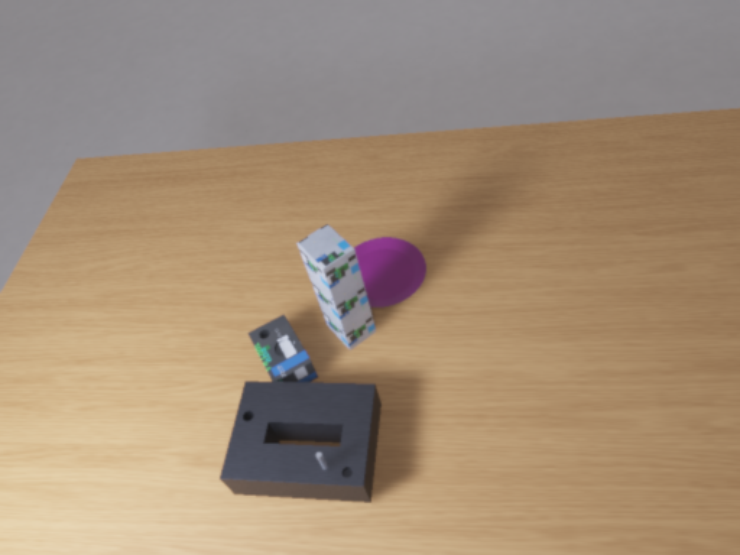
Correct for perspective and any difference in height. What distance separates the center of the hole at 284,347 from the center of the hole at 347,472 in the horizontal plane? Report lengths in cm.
19.9
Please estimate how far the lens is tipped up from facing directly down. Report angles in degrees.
40
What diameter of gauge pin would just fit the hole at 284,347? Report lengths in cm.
2.8
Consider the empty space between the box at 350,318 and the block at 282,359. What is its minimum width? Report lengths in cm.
4.7
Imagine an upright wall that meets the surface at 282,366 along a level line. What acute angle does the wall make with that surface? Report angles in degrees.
89
